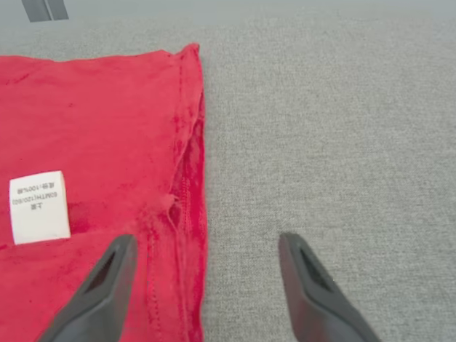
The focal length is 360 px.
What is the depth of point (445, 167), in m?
0.202
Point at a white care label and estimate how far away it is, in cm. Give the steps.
Position in the image: (36, 190)
Edge pixels: (33, 174), (42, 240)
Apparent size = √((42 − 33)² + (240 − 174)²) = 67 px
Physical size ≈ 3.2 cm
Depth = focal length × physical size / apparent size = 360 × 3.2 / 67 = 17.2 cm
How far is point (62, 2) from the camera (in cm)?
66.0
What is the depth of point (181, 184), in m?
0.194
